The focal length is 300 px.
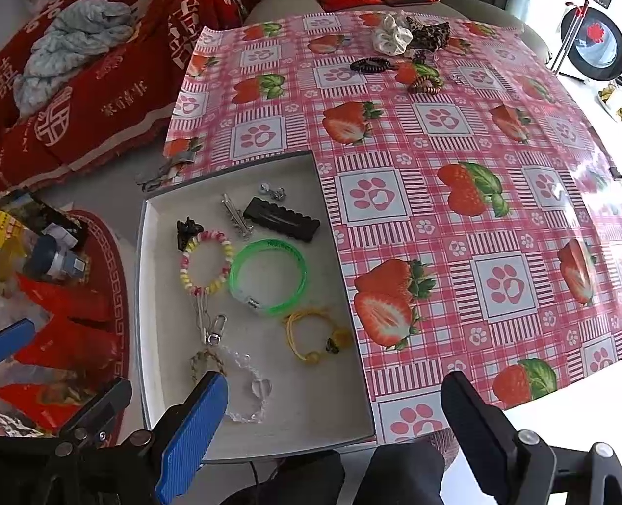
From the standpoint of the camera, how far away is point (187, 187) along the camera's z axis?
0.328 metres

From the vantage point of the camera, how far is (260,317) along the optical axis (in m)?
0.280

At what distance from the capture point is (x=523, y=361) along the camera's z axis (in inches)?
9.34

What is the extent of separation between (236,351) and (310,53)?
501 mm

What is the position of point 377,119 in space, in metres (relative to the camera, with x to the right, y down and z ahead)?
(0.085, -0.182, 0.373)

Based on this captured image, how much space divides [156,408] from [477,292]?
347 mm

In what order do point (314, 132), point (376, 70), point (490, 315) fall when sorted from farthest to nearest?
point (376, 70)
point (314, 132)
point (490, 315)

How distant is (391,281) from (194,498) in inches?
36.81

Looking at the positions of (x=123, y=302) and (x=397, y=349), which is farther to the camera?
(x=123, y=302)

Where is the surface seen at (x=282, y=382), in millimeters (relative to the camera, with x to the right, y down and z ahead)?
(-27, 116, 254)

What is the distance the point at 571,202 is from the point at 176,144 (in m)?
0.571

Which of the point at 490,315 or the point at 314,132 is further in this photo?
the point at 314,132

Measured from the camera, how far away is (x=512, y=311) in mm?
260

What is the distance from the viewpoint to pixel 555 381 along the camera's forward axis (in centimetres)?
22.0

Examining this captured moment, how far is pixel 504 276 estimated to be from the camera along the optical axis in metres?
0.275

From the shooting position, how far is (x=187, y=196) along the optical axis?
1.101ft

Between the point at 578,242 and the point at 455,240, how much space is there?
0.627 feet

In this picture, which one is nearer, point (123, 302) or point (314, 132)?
point (314, 132)

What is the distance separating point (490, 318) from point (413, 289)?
88mm

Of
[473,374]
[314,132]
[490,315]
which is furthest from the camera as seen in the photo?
[314,132]

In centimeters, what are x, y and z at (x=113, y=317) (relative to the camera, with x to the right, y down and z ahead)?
(-41.5, 11.9, 52.2)

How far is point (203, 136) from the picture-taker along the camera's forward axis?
40.4cm

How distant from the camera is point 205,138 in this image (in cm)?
40.1
